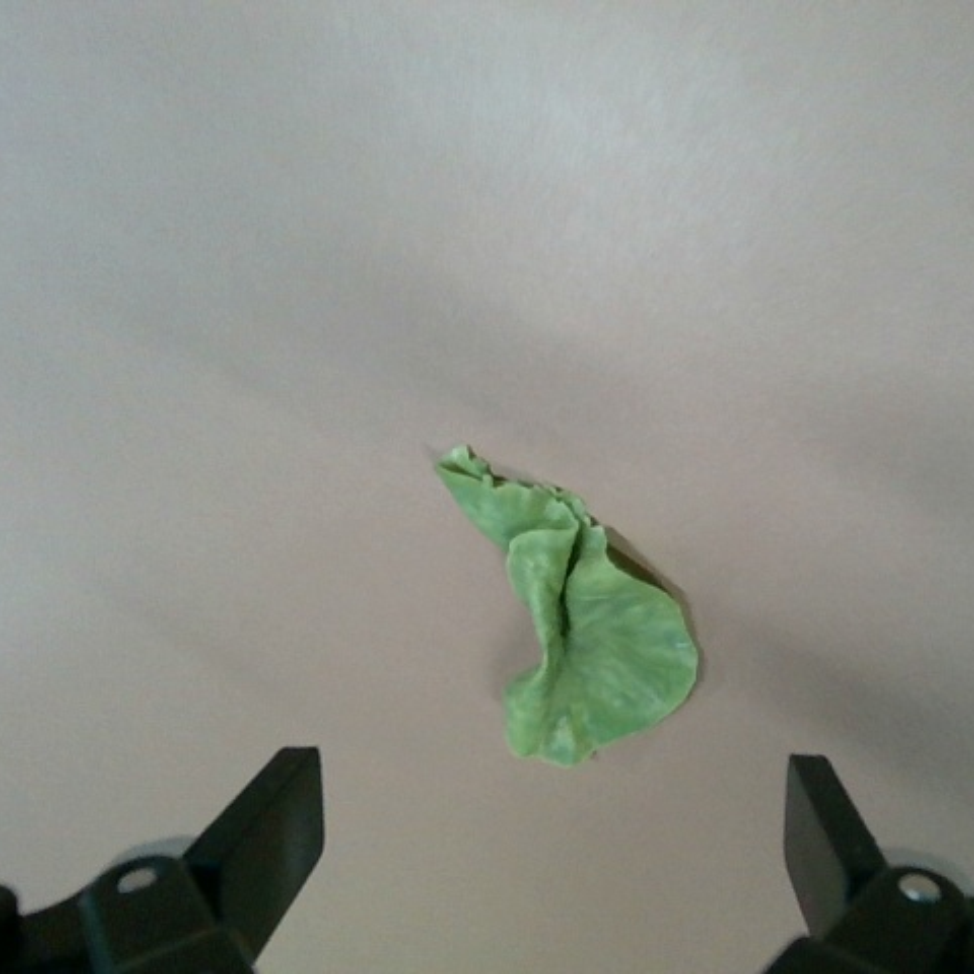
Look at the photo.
Q1. For this image, determine the depth of the leaf. Tell me briefly.
A1. The leaf is at a depth of 13.2 inches.

Q2. Give me the side offset to the leaf, measured from the fingertips. Answer in a sentence.
A2. Seen from the wrist camera, the leaf is offset from the fingertips by 0.6 inches right.

